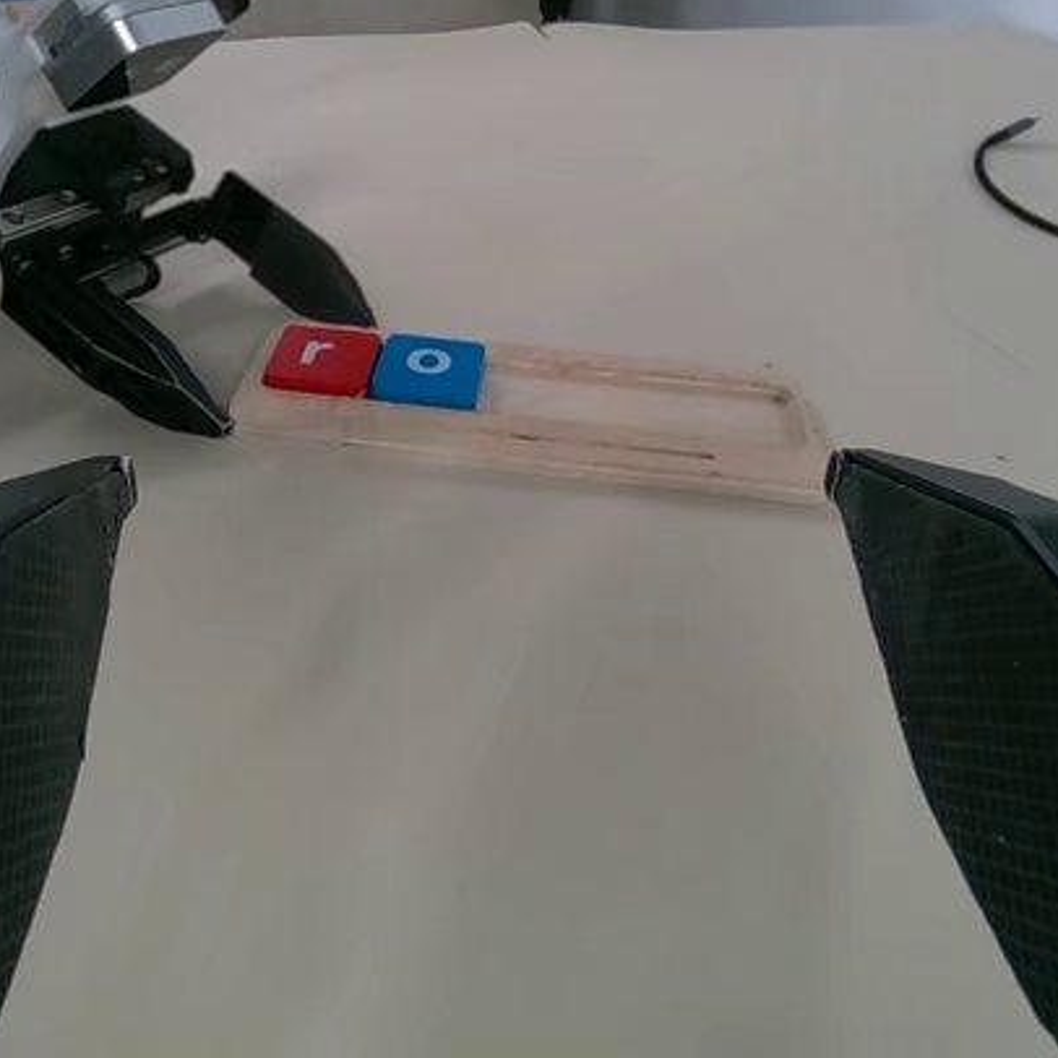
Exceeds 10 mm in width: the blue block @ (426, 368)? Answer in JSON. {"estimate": true}
